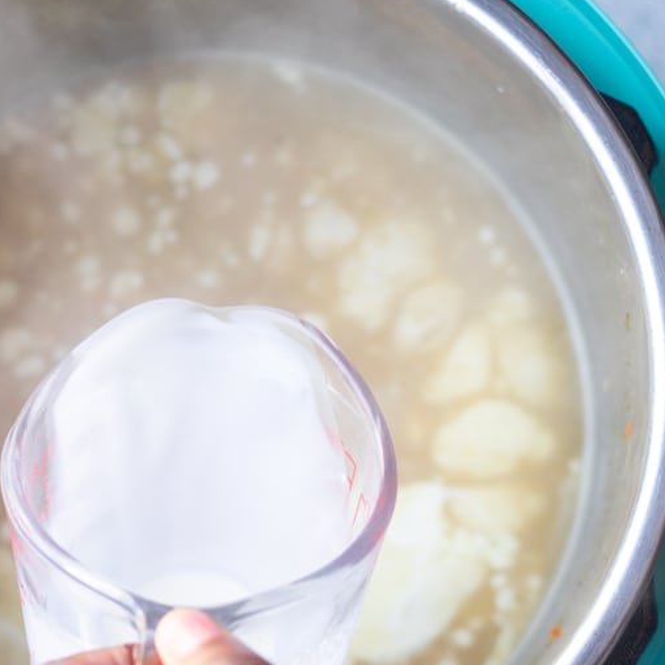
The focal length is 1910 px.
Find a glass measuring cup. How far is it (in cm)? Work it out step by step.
Position in the image: (201, 488)
Edge pixels: (0, 476), (394, 493)
Span in the image = sqrt((394 - 0)^2 + (493 - 476)^2) = 394 px
Actual span ≈ 9.3 cm
Depth = focal length * actual span / span in the image = 1910 * 9.3 / 394 = 45.1 cm
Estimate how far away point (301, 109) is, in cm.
56.4
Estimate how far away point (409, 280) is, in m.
0.554
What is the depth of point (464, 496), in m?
0.540
